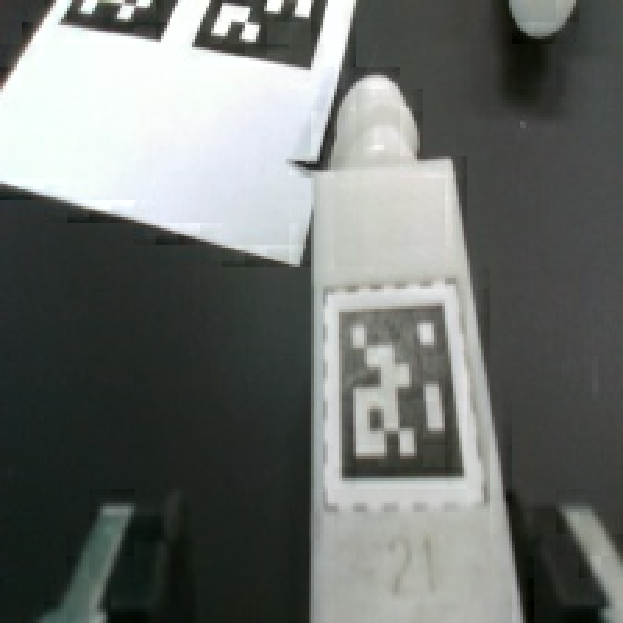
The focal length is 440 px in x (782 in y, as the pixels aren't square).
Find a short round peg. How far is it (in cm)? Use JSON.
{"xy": [371, 118], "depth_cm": 10.9}
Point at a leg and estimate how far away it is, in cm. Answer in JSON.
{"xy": [390, 279], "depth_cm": 8.5}
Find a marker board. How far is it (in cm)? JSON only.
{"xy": [168, 126], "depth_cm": 15.6}
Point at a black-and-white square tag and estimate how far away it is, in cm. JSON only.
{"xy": [390, 382], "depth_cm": 7.7}
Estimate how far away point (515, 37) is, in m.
0.16
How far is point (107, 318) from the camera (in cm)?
12.8
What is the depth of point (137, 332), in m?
0.13
